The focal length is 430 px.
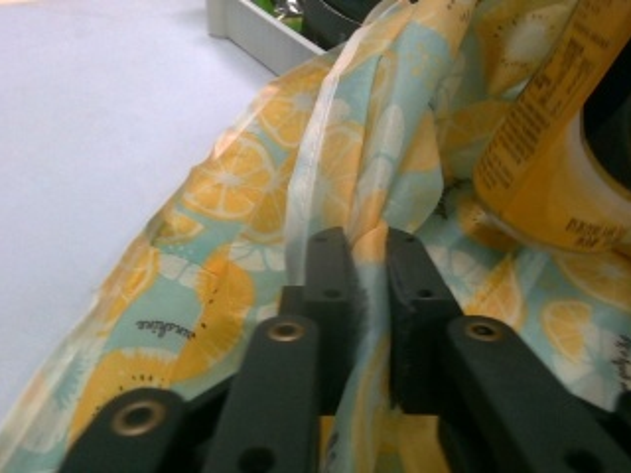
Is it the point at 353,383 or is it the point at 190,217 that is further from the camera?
the point at 190,217

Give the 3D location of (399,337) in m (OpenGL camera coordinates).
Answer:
(0.015, -0.019, -0.079)

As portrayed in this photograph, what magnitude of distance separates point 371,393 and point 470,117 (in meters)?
0.134

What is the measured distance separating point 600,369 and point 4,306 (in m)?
0.226

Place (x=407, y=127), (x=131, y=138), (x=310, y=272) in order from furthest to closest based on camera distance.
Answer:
(x=131, y=138), (x=407, y=127), (x=310, y=272)

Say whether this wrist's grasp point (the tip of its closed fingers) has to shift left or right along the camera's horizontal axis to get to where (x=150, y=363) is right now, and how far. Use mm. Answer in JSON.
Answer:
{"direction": "left", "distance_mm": 60}

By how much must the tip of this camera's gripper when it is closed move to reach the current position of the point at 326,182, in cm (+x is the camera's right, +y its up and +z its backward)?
(-0.8, 2.1, 0.4)

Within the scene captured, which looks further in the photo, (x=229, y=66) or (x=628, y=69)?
(x=229, y=66)

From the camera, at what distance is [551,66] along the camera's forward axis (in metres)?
0.116

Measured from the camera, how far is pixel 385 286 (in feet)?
0.294

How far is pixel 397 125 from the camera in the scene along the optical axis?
0.110 metres

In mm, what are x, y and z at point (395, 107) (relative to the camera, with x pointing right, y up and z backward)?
(21, 34, -111)

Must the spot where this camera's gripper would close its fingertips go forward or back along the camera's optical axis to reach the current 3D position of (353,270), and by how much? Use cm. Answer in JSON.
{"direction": "back", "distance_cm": 2.0}

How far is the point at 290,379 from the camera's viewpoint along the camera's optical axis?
0.060m

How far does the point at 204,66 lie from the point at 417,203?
21.5 centimetres

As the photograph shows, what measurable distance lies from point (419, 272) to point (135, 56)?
0.272m

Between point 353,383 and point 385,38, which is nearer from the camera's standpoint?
point 353,383

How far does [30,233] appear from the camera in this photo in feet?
0.591

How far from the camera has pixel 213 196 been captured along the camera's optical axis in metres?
0.186

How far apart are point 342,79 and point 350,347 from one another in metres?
0.074

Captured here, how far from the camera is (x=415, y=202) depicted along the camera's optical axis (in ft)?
0.418

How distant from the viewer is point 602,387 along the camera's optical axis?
15.8cm

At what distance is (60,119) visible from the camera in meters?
0.231

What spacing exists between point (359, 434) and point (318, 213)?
5.2cm

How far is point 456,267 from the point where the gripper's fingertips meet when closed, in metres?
0.088

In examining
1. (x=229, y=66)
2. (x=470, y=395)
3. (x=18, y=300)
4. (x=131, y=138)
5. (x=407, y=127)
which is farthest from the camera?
(x=229, y=66)

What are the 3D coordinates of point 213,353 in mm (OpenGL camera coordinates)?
(-31, -36, -133)
